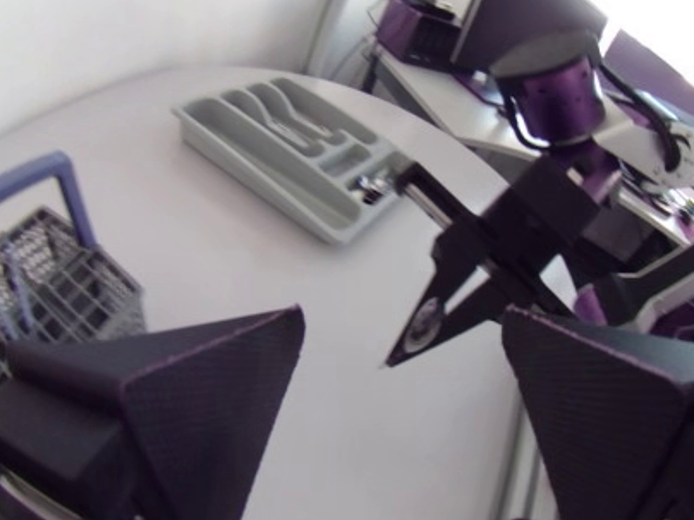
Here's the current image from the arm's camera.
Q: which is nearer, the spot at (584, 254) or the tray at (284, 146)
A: tray at (284, 146)
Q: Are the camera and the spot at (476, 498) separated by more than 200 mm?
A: yes
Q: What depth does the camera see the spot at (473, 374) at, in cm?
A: 44.0
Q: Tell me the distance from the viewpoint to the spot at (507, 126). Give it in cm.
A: 113.1
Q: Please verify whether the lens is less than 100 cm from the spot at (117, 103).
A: yes
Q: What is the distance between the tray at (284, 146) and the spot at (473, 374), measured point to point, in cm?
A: 41.5
